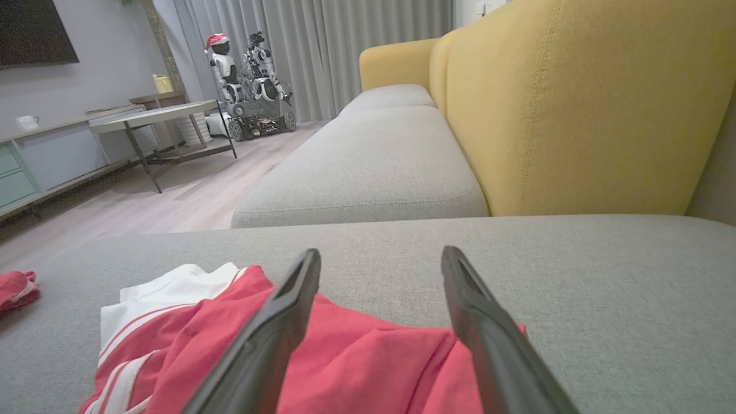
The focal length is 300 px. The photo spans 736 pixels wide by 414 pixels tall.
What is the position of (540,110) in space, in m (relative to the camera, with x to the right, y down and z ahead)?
(0.256, -0.143, 0.449)

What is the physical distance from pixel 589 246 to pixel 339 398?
0.318m

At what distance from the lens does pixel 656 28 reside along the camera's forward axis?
1.226 feet

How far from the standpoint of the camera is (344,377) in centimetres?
15.4

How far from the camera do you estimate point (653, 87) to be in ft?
1.300

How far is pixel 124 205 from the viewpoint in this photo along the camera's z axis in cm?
183.7

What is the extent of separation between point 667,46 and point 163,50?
377.8 centimetres

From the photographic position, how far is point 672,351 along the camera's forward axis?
0.629ft

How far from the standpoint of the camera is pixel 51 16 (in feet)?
7.034

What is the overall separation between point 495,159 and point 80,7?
3443mm

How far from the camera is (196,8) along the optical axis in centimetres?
347.3

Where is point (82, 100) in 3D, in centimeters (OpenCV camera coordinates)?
(-222.8, -83.5, 239.3)

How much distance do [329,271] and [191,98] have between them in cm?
394.4

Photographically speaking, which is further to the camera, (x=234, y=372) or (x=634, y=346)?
(x=634, y=346)

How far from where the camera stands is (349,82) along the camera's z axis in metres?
3.590

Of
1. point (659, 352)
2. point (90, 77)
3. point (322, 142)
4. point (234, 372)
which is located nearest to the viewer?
point (234, 372)

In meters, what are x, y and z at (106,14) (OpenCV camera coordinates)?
(-2.225, -1.644, 2.635)

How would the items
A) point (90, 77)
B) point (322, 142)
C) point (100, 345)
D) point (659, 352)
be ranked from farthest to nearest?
point (90, 77), point (322, 142), point (100, 345), point (659, 352)

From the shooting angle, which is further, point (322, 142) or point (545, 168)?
point (322, 142)

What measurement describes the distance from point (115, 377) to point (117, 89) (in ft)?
11.188

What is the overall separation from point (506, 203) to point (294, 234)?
0.383 metres

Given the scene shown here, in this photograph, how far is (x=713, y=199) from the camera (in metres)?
0.435

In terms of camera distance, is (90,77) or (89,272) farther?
(90,77)
